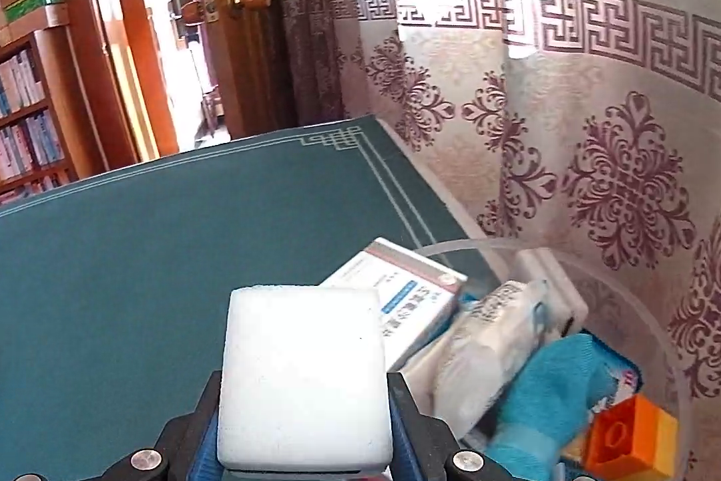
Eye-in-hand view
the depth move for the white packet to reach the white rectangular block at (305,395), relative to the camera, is closer
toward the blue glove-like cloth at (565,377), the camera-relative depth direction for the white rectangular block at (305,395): farther
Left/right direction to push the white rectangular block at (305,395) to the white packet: right.
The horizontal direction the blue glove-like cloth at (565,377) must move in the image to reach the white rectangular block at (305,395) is left.
